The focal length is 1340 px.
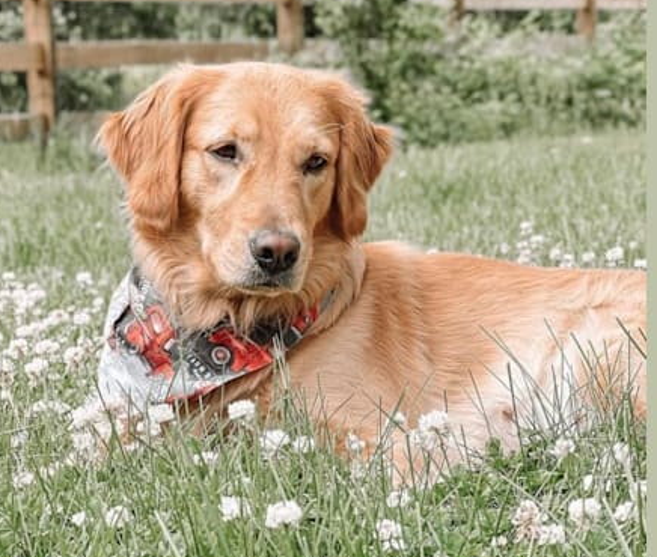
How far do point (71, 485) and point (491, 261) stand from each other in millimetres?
1818

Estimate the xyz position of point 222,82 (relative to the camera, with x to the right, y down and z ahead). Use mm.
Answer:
(-282, -523, 3554)

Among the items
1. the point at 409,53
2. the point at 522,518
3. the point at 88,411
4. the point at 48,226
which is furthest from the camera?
the point at 409,53

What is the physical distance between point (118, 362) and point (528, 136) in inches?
263

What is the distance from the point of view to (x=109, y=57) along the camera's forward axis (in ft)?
39.0

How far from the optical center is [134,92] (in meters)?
12.5

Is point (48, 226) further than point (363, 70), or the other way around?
point (363, 70)

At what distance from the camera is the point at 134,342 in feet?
12.0

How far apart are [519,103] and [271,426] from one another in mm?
7858

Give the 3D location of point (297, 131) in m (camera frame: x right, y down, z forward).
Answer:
(-0.08, -0.37, 3.42)

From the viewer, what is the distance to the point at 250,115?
3.41 m

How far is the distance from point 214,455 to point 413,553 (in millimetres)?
634

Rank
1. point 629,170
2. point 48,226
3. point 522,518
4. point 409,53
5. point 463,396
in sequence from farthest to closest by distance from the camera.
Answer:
point 409,53
point 629,170
point 48,226
point 463,396
point 522,518

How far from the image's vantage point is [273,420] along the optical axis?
3430mm

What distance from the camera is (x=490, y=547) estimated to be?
239cm

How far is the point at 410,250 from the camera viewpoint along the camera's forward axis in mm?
4180

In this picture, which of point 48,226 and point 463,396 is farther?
point 48,226

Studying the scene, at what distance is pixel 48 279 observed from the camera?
5.06m

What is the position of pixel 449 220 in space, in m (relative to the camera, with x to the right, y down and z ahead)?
(0.55, -0.26, 6.09)

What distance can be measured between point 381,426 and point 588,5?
9.31m

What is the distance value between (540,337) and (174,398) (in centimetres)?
111

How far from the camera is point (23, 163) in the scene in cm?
895

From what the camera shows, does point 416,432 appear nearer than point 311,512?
No
